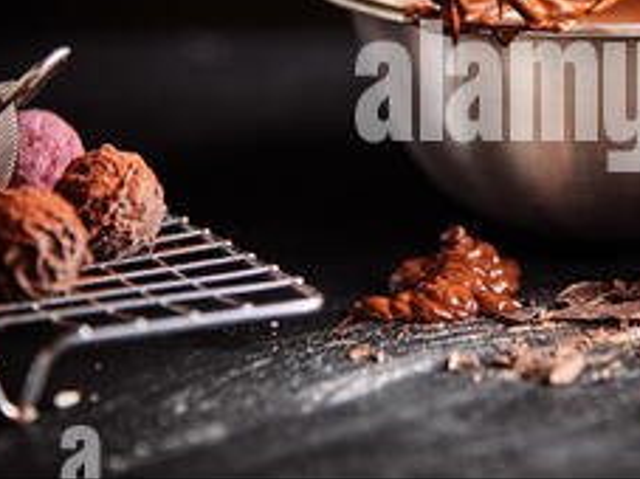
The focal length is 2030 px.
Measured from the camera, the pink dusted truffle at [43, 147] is 595 mm away.
